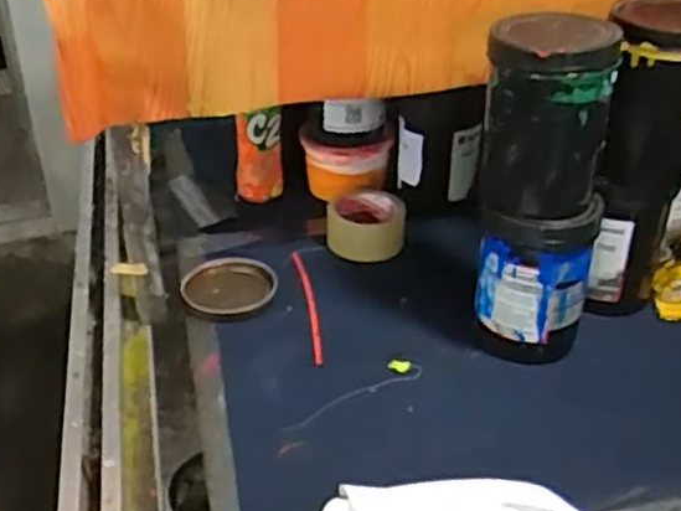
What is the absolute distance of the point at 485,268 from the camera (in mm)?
823

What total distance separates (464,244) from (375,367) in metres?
0.230

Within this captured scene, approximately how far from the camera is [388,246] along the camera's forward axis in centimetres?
100.8

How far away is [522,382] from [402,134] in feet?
1.210

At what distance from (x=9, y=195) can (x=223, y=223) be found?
1.681m

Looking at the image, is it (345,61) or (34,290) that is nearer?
(345,61)

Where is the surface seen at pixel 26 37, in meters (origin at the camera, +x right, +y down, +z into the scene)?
(-0.788, -0.547, 2.055)

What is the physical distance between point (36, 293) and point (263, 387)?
5.341 feet

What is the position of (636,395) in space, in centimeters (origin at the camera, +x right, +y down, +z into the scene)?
(27.5, 12.9, 79.5)

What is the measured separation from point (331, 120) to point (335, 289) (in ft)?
0.750

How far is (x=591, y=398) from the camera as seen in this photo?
786mm

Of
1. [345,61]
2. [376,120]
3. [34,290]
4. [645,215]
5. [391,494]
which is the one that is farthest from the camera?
[34,290]

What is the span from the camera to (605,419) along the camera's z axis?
75.9cm

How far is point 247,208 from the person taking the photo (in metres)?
1.103

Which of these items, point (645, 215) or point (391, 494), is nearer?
point (391, 494)

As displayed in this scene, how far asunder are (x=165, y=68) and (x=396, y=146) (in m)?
0.406

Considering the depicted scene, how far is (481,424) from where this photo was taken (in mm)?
758

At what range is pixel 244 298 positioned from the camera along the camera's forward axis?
0.922 m

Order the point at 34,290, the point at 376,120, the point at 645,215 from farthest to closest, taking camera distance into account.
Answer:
the point at 34,290 → the point at 376,120 → the point at 645,215

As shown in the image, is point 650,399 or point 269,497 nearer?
point 269,497

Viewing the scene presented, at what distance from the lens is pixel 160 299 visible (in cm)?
89.0

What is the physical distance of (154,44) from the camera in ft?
2.385

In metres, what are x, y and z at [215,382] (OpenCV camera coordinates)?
(-0.123, 0.124, 0.816)
